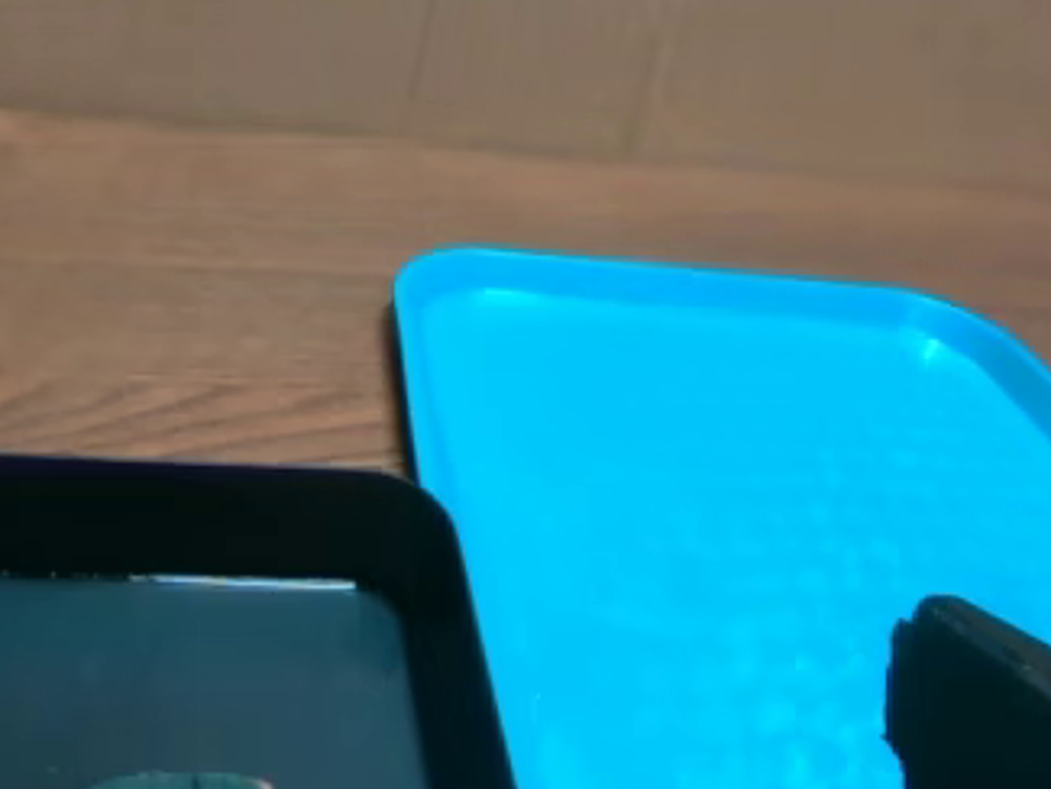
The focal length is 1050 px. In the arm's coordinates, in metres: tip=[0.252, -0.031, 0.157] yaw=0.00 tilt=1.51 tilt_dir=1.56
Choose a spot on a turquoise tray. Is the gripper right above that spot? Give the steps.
Turquoise tray: pixel (745, 457)
Spot straight below the gripper: below the image
Error right in the image ≈ 0.169 m
Error up in the image ≈ 0.253 m
Image right, in the arm's axes = (cos(yaw), sin(yaw)) = (cos(0.00), sin(0.00)) = (1.000, 0.000)
Image up, in the arm's axes = (-sin(yaw), cos(yaw)) = (0.000, 1.000)
Move = error right × image right + error up × image up = 0.169 × (1.000, 0.000) + 0.253 × (0.000, 1.000) = (0.169, 0.253) m
Target = tip + move = (0.252, -0.031) + (0.169, 0.253) = (0.421, 0.222) m
Length of the move = √(0.169² + 0.253²) = 0.304 m
Lined up (within 0.02 m)? 0.304 ≥ 0.02, so no
